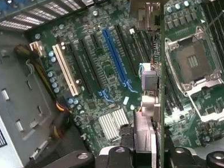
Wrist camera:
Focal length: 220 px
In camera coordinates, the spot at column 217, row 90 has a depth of 36 centimetres.
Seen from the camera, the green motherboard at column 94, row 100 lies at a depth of 38 centimetres.
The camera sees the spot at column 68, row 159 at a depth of 10 centimetres.
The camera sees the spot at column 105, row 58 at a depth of 37 centimetres.
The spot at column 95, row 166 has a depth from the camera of 11 centimetres.
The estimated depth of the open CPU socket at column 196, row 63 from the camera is 36 centimetres.
